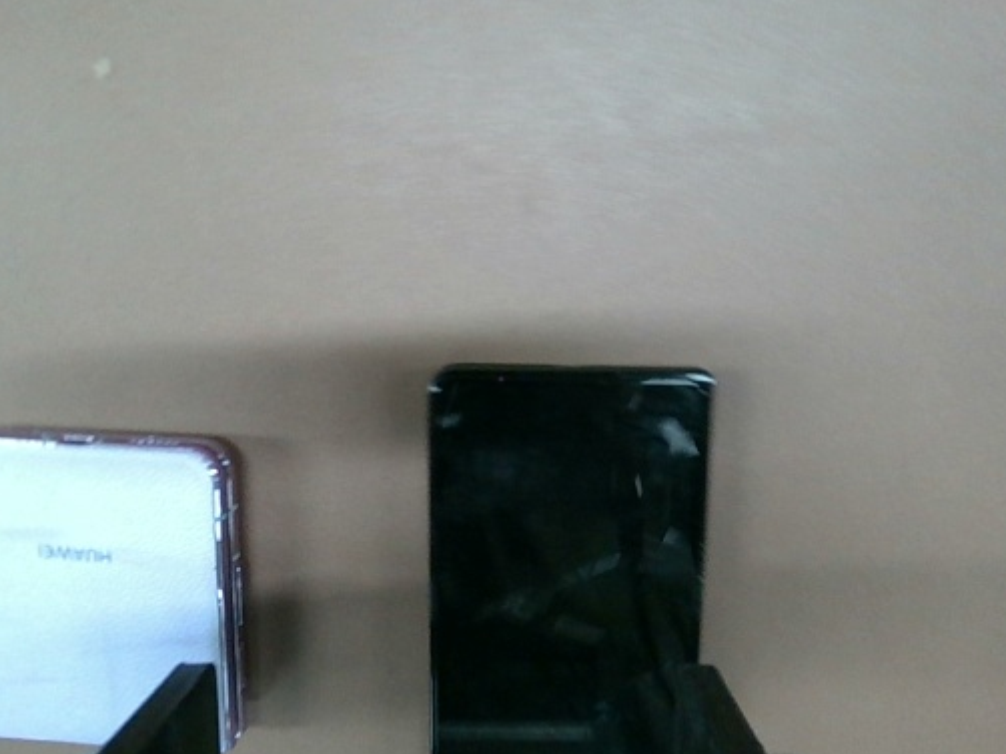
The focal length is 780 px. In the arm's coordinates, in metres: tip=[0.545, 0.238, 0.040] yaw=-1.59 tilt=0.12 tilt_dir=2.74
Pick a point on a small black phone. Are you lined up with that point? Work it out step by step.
Small black phone: at (564, 470)
Spot straight below the gripper: (463, 604)
Offset right in the image ≈ 0.026 m
Offset up in the image ≈ 0.035 m
Image right, in the arm's axes = (cos(yaw), sin(yaw)) = (cos(-1.59), sin(-1.59)) = (-0.019, -1.000)
Image up, in the arm's axes = (-sin(yaw), cos(yaw)) = (1.000, -0.019)
Move = offset right × image right + offset up × image up = 0.026 × (-0.019, -1.000) + 0.035 × (1.000, -0.019) = (0.035, -0.027) m
New position = tip + move = (0.545, 0.238) + (0.035, -0.027) = (0.580, 0.211) m
Distance to move = √(0.035² + (-0.027)²) = 0.044 m
Lined up (within 0.02 m)? 0.044 ≥ 0.02, so no
